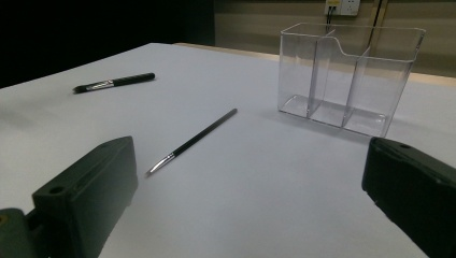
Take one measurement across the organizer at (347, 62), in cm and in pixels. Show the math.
True size: about 11.8 cm
Edges: (348, 129), (353, 26)
Size in pixels = sqrt((353 - 348)^2 + (129 - 26)^2) = 103 px
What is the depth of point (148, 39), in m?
1.039
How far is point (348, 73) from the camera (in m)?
0.234
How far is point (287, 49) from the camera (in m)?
0.262
